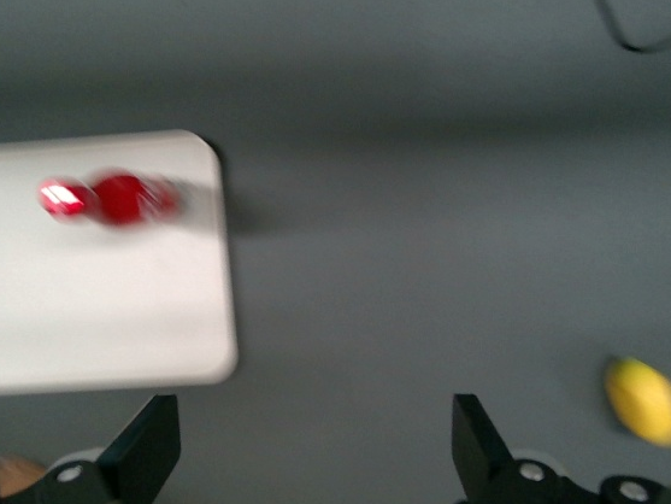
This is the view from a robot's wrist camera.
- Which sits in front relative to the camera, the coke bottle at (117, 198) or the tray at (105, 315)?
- the coke bottle
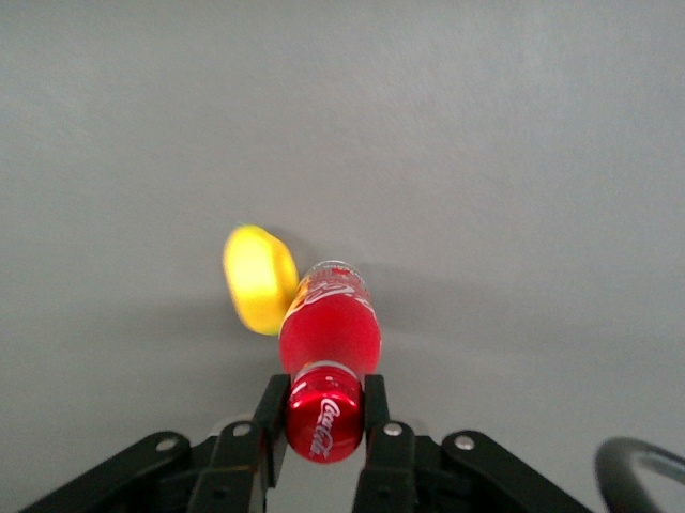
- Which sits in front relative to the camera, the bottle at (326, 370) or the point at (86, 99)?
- the bottle at (326, 370)
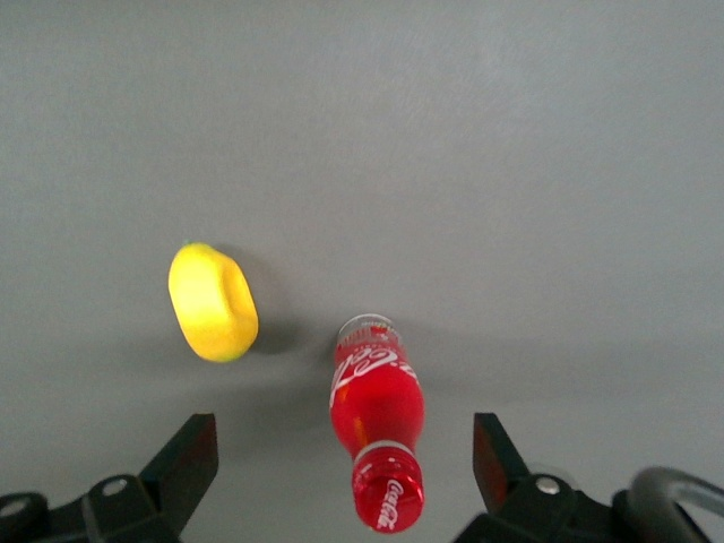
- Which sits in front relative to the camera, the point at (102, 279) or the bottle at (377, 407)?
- the bottle at (377, 407)
